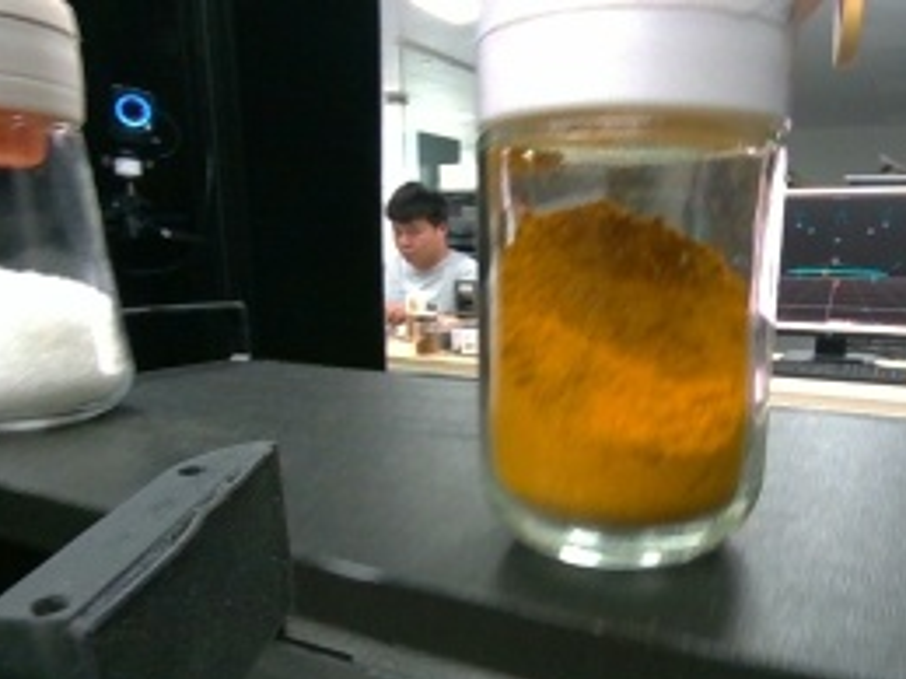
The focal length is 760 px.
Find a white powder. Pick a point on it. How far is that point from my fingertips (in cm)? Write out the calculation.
Where the fingertips would meet: at (615, 464), depth ≈ 11.2 cm
White powder: at (12, 344), depth ≈ 24.1 cm
Ahead = object depth - fingertip depth = 24.1 - 11.2 = 12.9 cm
Right of the fingertips ≈ -18.2 cm
Down from the fingertips ≈ -3.1 cm
Total distance = √(ahead² + right² + down²) = √(12.9² + (-18.2)² + (-3.1)²) = 22.5 cm
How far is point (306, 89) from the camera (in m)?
1.49
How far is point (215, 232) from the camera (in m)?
1.43
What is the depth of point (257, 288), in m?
1.51
